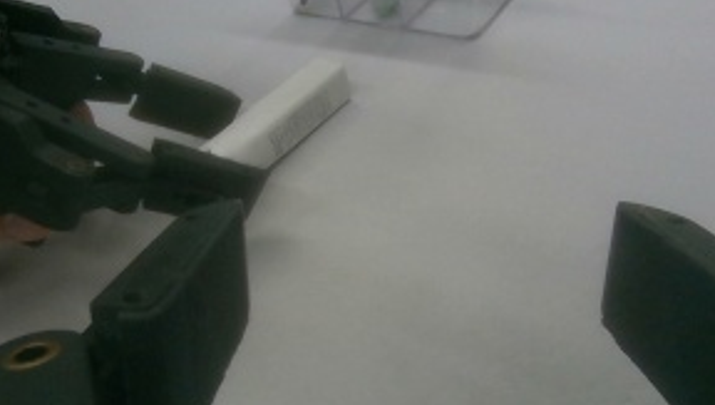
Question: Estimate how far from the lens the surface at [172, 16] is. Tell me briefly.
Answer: 371 mm from the camera.

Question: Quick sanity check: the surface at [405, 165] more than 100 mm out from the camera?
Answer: Yep.

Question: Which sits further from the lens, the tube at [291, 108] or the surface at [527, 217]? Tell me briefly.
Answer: Looks like the tube at [291, 108].

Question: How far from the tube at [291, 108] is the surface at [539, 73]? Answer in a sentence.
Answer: That's roughly 115 mm.

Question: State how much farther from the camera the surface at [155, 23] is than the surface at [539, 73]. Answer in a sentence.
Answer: The surface at [155, 23] is 121 mm farther back.

